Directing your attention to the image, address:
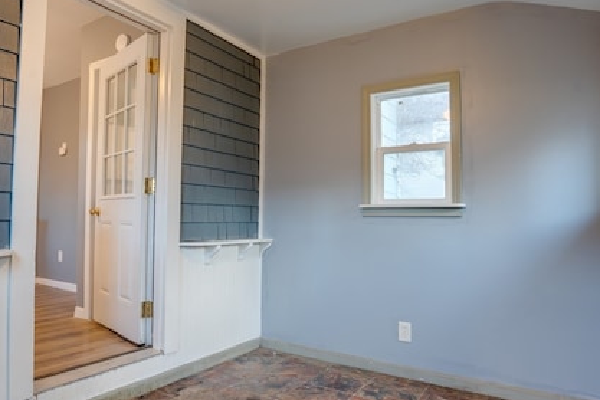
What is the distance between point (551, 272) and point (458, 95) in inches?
45.7

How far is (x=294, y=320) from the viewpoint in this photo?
3304 mm

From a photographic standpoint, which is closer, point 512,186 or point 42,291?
point 512,186

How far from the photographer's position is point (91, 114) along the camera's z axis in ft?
11.3

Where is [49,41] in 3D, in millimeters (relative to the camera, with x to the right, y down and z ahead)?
(-2368, -1503, 3815)

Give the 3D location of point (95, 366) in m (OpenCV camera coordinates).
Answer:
(-1.14, 0.93, 2.27)

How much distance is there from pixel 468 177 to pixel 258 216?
1.57 metres

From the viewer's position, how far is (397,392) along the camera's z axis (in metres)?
2.63

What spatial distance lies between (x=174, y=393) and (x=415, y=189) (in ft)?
6.57

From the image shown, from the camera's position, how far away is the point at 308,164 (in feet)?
10.8

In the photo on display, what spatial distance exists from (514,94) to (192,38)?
2039 millimetres

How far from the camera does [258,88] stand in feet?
11.4

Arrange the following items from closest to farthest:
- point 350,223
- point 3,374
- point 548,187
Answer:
point 3,374
point 548,187
point 350,223

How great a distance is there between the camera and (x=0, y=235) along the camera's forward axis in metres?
1.74

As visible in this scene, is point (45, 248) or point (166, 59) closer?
point (166, 59)

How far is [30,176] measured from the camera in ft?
6.09

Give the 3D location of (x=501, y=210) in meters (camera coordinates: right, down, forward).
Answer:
(1.18, 0.06, 2.65)

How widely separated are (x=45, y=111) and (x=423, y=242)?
4.93 meters

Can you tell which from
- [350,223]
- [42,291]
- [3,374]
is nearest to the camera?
[3,374]

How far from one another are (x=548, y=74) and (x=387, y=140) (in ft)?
3.23

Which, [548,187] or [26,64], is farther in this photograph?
[548,187]

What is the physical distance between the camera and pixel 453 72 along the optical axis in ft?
9.15

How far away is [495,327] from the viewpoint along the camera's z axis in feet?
8.69
